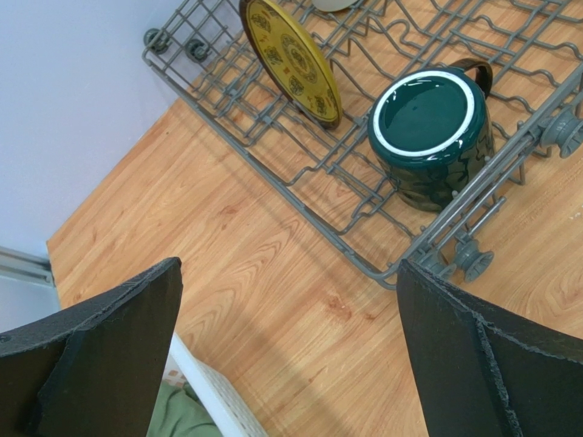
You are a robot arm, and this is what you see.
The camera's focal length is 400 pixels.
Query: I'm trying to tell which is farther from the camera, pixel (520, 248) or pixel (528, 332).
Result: Pixel (520, 248)
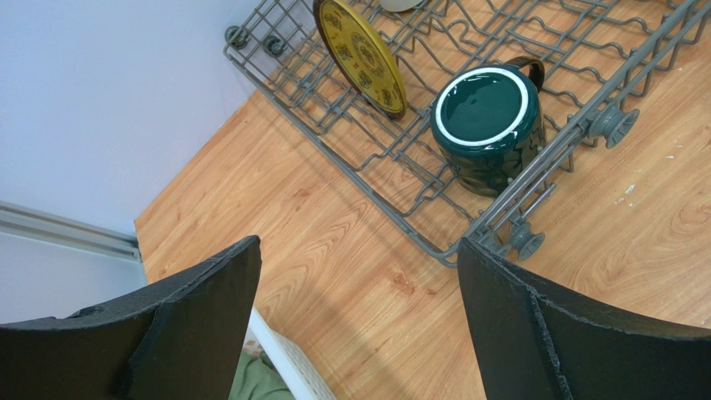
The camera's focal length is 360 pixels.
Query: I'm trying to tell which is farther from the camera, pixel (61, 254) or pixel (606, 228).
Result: Pixel (61, 254)
